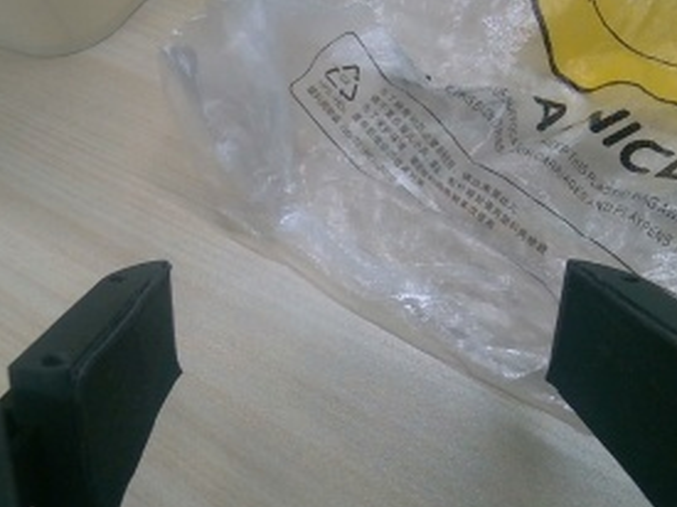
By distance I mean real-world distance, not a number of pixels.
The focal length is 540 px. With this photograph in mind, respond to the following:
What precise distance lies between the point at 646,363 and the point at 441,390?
56 mm

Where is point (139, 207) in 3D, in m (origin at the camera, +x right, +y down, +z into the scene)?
(-0.060, -0.014, 0.158)

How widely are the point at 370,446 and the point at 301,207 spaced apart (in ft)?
0.219

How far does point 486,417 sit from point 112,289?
0.087 meters

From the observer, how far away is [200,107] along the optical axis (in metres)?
0.133

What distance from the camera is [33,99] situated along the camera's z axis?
0.182m

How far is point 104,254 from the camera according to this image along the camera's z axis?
15.2cm

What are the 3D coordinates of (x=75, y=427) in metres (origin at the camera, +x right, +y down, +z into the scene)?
(-0.031, 0.020, 0.061)

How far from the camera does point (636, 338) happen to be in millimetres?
79

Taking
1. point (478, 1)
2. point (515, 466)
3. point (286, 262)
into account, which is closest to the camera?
point (515, 466)

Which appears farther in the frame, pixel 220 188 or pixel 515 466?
pixel 220 188

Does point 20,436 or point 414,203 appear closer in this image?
point 20,436

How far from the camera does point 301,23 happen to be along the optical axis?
0.149 metres

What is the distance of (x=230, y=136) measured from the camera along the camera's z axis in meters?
0.141

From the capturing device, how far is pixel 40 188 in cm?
16.4

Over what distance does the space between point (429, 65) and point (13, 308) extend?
0.146m

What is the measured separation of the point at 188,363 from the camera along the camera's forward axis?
135 mm

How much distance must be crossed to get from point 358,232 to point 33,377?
0.098 m

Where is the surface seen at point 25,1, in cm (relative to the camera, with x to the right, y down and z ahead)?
(-10.0, -8.1, 16.5)

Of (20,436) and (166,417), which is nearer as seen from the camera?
(20,436)

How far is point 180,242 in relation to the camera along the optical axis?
0.151 metres

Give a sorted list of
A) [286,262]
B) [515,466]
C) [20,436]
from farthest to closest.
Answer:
[286,262] → [515,466] → [20,436]
